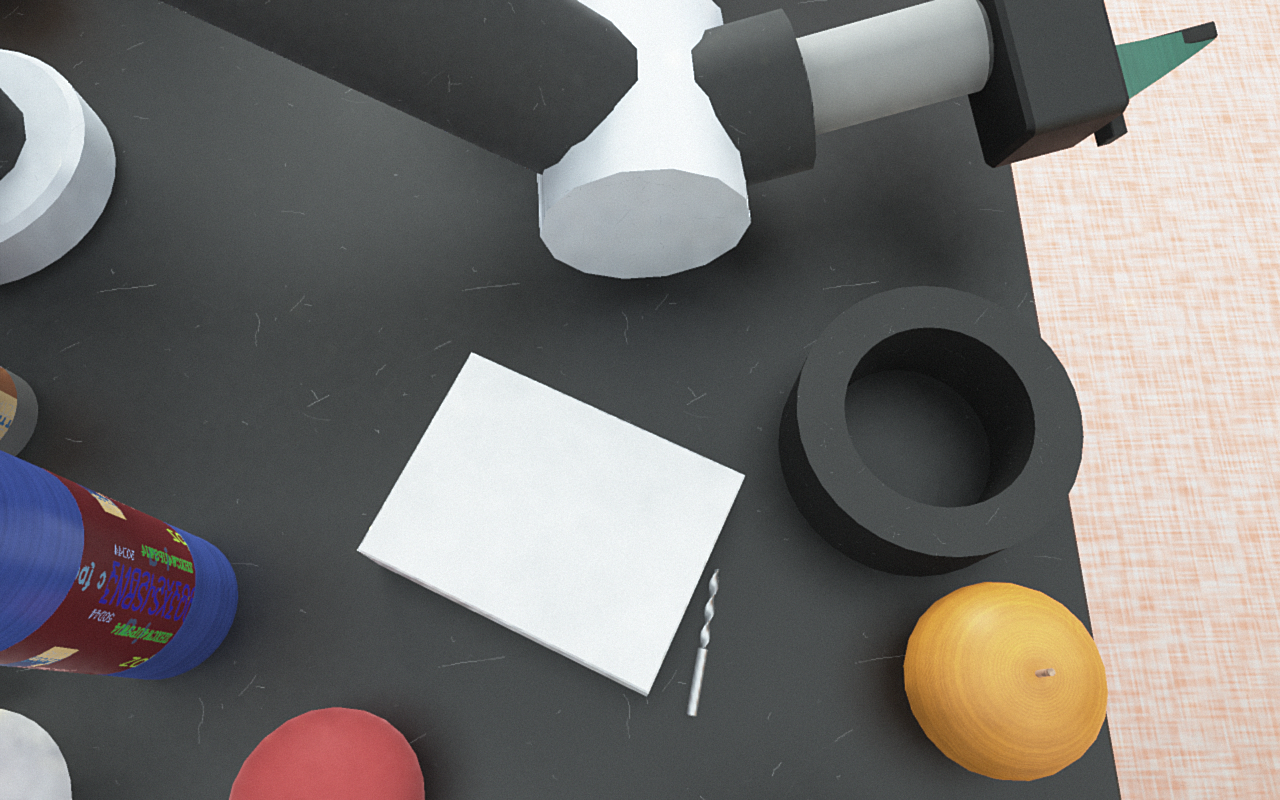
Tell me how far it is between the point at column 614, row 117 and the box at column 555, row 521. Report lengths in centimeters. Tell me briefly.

Close to 15.8 centimeters.

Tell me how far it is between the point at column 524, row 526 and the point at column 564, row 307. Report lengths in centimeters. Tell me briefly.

Close to 11.8 centimeters.

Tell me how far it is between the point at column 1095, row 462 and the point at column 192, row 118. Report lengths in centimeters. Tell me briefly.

Close to 109.5 centimeters.

